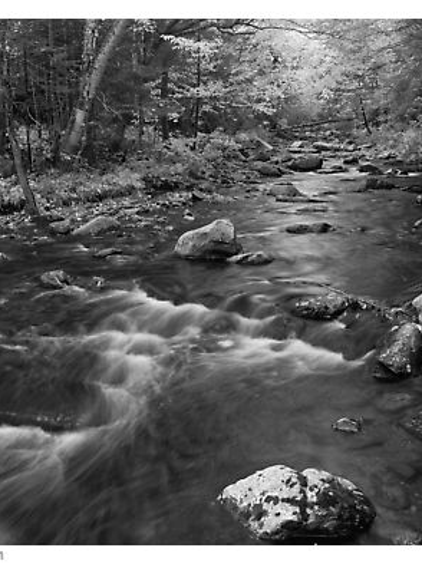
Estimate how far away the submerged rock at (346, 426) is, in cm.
461.3
